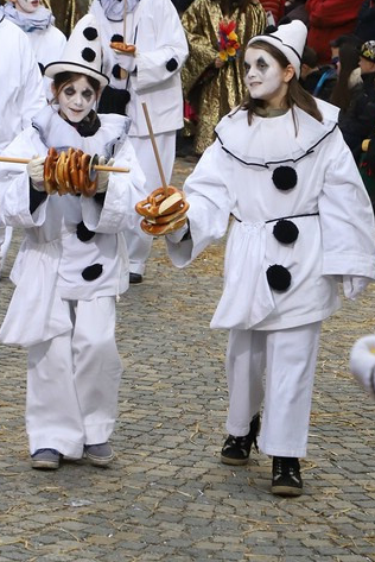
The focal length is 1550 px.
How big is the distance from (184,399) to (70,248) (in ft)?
4.27

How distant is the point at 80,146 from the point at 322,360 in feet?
7.56

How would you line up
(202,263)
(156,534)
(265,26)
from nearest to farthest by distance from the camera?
1. (156,534)
2. (202,263)
3. (265,26)

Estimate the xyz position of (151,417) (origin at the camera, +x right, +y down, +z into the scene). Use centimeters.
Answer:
(-16, 61, 696)

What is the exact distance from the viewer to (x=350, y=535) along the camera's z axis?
18.3ft

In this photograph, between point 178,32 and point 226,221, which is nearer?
point 226,221

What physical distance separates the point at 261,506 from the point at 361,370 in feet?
10.7

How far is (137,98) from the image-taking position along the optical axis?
10079 mm

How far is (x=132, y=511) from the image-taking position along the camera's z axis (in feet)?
18.8

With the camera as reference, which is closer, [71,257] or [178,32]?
[71,257]

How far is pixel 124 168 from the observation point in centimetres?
601

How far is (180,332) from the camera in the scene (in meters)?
8.63

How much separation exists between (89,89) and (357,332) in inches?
114

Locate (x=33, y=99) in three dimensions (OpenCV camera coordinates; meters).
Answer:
(-0.76, -0.90, 7.63)

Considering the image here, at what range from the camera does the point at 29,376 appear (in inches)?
243

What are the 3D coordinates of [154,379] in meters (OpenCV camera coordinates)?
(-0.16, 0.48, 7.61)

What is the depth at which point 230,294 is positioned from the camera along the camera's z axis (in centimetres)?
600

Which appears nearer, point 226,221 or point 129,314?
point 226,221

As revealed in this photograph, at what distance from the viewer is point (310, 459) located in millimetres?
6499

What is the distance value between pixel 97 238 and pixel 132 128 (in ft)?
13.2

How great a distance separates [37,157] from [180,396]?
1.68m

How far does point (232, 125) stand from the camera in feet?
20.4

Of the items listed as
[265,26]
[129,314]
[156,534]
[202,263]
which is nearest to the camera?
[156,534]
